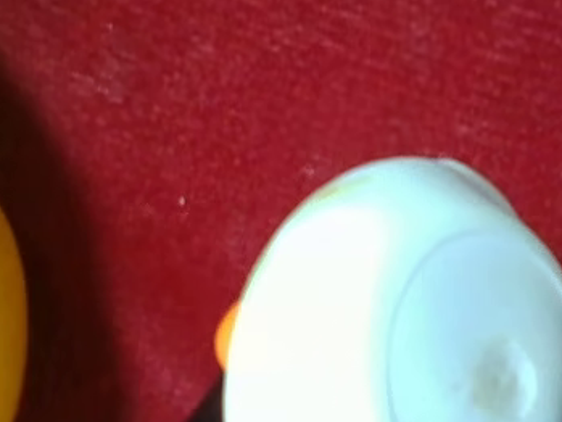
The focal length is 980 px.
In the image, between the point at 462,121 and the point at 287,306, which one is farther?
the point at 462,121

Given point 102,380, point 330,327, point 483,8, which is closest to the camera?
point 330,327

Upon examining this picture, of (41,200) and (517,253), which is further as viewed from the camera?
(41,200)

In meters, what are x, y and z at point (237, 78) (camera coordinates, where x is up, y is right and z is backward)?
(0.023, -0.007, -0.170)

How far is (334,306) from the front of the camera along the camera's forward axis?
0.289 ft

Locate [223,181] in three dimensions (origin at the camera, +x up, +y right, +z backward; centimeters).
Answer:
(0.5, -1.0, -17.2)

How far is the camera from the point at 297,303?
3.53 inches

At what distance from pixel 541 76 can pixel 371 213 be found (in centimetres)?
7.4

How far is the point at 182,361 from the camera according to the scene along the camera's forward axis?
0.579ft

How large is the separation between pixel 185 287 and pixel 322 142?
36 millimetres

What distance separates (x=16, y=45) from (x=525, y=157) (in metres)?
0.092

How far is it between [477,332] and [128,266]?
98 millimetres

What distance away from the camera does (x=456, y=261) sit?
0.300 feet

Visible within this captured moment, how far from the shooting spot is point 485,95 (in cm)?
15.8

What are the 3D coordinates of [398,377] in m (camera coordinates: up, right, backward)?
(-0.015, 0.010, -0.086)

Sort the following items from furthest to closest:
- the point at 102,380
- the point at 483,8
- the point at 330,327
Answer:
the point at 102,380 → the point at 483,8 → the point at 330,327

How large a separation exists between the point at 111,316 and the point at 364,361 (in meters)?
0.102

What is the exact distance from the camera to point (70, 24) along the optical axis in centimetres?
17.7

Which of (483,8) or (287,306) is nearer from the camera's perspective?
(287,306)

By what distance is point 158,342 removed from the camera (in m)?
0.177

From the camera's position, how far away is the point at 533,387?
3.66 inches

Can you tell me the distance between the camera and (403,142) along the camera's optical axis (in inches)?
6.38

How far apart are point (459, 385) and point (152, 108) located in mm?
100
